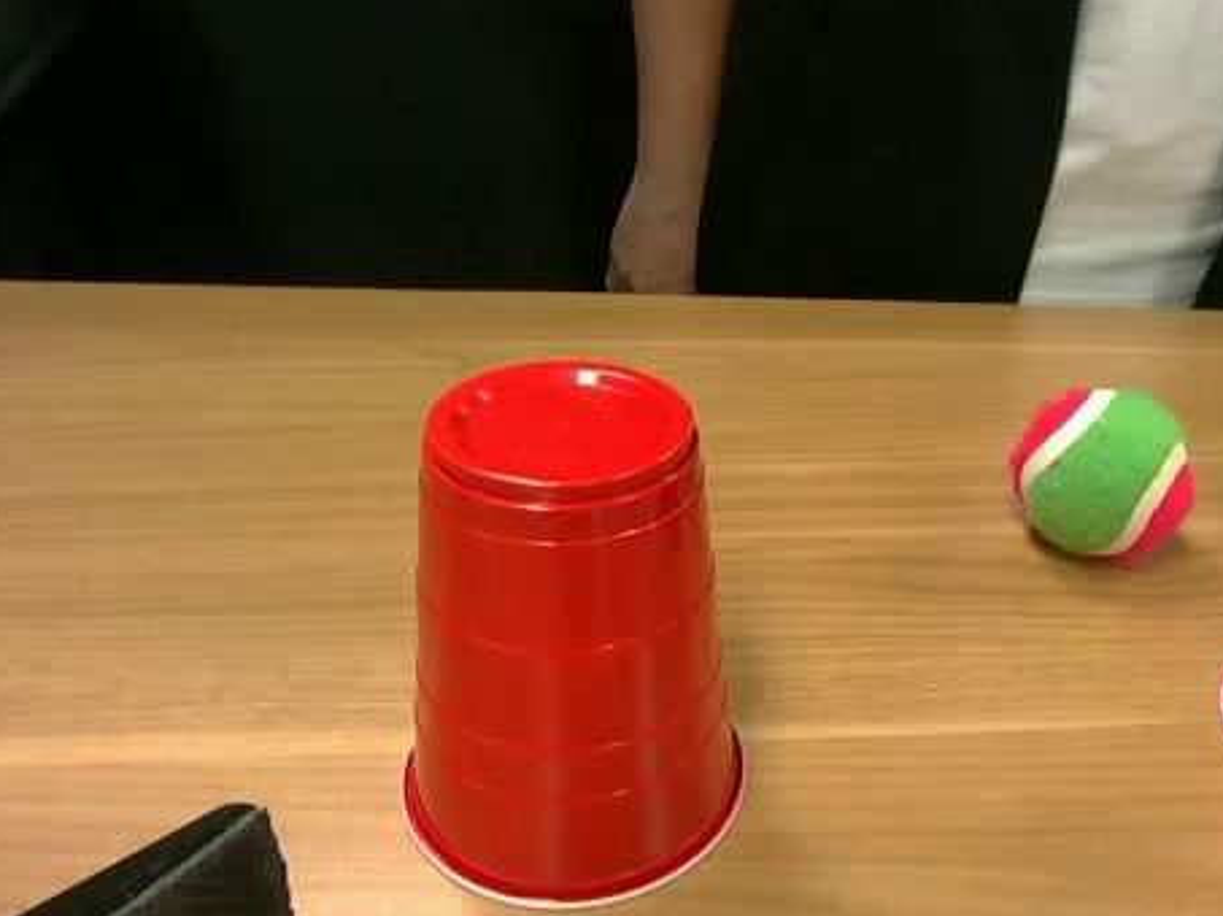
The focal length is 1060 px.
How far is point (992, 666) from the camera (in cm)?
35.3
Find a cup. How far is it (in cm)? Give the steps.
Pixel: (576, 766)
Edge pixels: (573, 363), (573, 906)
Size in pixels = 906 - 363 = 543 px
Real size ≈ 13.5 cm
Distance from the camera = focal length · real size / size in pixels = 1060 · 13.5 / 543 = 26.4 cm
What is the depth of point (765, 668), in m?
0.344
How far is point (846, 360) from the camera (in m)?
0.551
